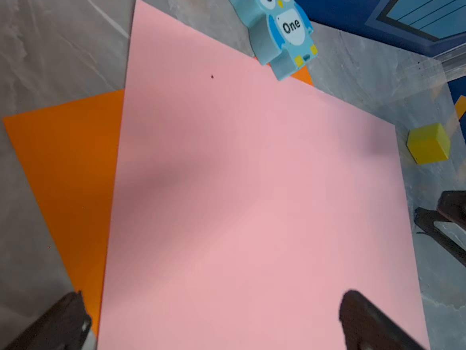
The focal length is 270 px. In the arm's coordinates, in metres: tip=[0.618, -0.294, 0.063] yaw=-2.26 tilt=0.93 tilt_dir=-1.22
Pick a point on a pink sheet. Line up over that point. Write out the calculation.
Pink sheet: at (261, 217)
Going straight down, the gripper lands at: (168, 290)
Offset right in the image ≈ 0.060 m
Offset up in the image ≈ 0.034 m
Image right, in the arm's axes = (cos(yaw), sin(yaw)) = (cos(-2.26), sin(-2.26)) = (-0.636, -0.772)
Image up, in the arm's axes = (-sin(yaw), cos(yaw)) = (0.772, -0.636)
Move = offset right × image right + offset up × image up = 0.060 × (-0.636, -0.772) + 0.034 × (0.772, -0.636) = (-0.012, -0.068) m
New position = tip + move = (0.618, -0.294) + (-0.012, -0.068) = (0.606, -0.362) m
Length of the move = √((-0.012)² + (-0.068)²) = 0.069 m
Lined up already (within 0.02 m)? 0.069 ≥ 0.02, so no
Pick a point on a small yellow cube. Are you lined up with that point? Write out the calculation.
Small yellow cube: at (429, 144)
Going straight down, the gripper lands at: (168, 290)
Offset right in the image ≈ 0.296 m
Offset up in the image ≈ 0.116 m
Image right, in the arm's axes = (cos(yaw), sin(yaw)) = (cos(-2.26), sin(-2.26)) = (-0.636, -0.772)
Image up, in the arm's axes = (-sin(yaw), cos(yaw)) = (0.772, -0.636)
Move = offset right × image right + offset up × image up = 0.296 × (-0.636, -0.772) + 0.116 × (0.772, -0.636) = (-0.099, -0.302) m
New position = tip + move = (0.618, -0.294) + (-0.099, -0.302) = (0.519, -0.596) m
Length of the move = √((-0.099)² + (-0.302)²) = 0.318 m
Lined up (within 0.02 m)? 0.318 ≥ 0.02, so no
